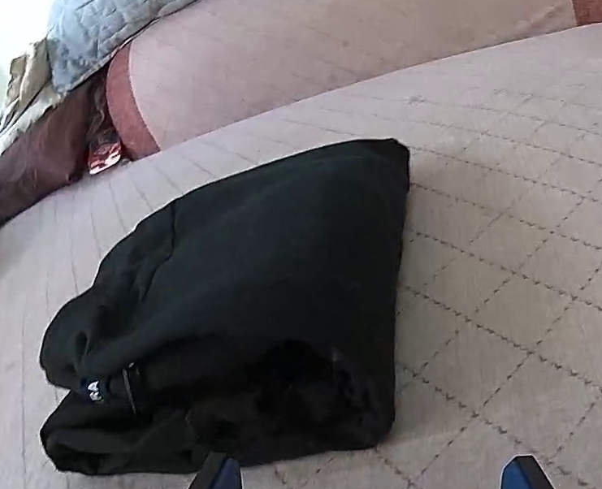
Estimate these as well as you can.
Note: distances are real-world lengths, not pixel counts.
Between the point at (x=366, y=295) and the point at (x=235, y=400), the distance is 0.065 metres.
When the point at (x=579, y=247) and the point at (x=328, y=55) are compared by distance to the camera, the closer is the point at (x=579, y=247).
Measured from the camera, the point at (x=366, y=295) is 0.195 metres away.
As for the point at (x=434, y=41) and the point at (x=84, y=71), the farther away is the point at (x=84, y=71).
